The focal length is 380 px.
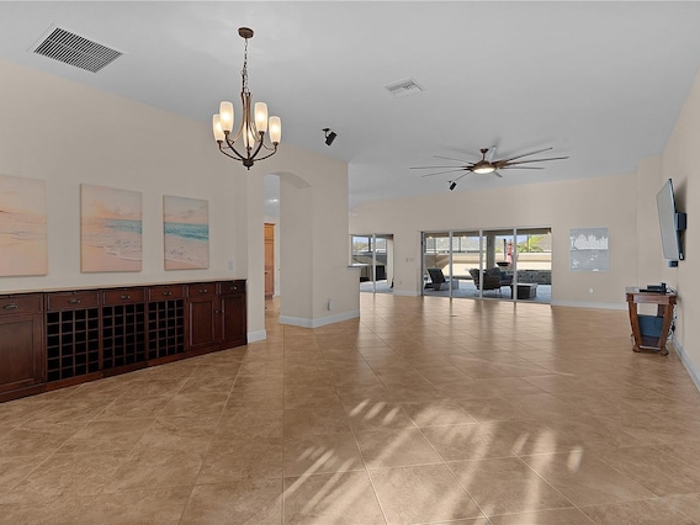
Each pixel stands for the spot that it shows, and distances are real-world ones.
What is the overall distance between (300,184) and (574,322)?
224 inches

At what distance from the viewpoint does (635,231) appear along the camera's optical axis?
8.48 m

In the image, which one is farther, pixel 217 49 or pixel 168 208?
pixel 168 208

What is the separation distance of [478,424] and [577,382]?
5.15 feet

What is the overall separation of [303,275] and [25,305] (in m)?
3.91

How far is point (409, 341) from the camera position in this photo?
556cm

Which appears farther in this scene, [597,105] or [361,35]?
[597,105]

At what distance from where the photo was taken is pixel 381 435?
2684mm

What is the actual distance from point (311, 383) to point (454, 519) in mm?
2153

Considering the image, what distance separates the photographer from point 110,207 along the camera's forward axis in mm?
4221

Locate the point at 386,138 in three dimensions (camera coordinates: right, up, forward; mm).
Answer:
(565, 1921, 5895)

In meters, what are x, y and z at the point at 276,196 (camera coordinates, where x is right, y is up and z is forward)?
(-2.06, 1.85, 10.71)

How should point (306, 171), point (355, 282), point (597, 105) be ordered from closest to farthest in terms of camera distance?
point (597, 105) → point (306, 171) → point (355, 282)

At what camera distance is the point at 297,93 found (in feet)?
13.8

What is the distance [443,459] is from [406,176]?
7237 mm

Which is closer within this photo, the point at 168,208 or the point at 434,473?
the point at 434,473

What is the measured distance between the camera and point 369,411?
3.12 meters

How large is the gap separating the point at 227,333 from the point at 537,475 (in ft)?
13.4

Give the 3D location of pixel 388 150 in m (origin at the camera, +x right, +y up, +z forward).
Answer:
(0.68, 1.94, 6.61)

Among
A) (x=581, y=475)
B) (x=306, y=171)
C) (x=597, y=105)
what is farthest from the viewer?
(x=306, y=171)

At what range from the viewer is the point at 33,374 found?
351cm

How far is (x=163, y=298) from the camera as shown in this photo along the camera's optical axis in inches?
177

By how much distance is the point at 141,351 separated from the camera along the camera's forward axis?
14.1 feet
